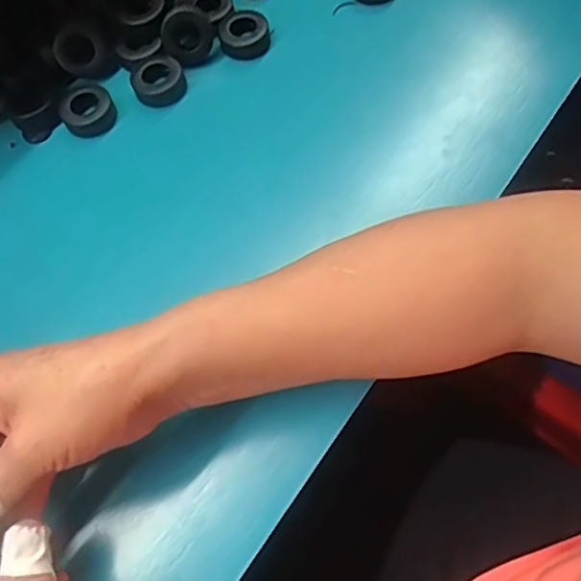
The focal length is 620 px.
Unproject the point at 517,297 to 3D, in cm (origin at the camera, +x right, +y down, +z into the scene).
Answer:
(11.0, 0.3, 29.9)

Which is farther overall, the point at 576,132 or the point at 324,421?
the point at 576,132

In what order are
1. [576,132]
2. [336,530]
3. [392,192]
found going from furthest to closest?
[576,132] > [336,530] > [392,192]

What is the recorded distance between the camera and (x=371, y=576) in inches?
20.47

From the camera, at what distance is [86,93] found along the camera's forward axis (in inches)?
18.16

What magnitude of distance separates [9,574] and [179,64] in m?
0.36

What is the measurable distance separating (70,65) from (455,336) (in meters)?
0.36

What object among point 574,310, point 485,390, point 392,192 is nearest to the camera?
point 574,310

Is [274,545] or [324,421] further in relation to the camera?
[274,545]

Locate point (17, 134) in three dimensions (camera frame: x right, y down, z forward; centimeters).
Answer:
(-20.8, -11.9, 47.1)

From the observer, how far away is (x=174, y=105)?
483mm

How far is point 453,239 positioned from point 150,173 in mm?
259

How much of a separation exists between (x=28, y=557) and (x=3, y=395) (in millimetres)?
73

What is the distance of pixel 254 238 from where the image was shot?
441mm

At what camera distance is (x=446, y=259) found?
0.964 ft

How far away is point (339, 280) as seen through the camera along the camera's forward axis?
11.83 inches

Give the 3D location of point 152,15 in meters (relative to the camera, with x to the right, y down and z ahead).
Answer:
(-0.108, -0.215, 0.484)

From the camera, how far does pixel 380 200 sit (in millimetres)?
431

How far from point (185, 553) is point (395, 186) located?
26.9cm

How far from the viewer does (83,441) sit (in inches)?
10.75

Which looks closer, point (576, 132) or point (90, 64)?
point (90, 64)

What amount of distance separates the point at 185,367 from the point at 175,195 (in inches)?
8.11

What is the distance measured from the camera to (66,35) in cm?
46.9
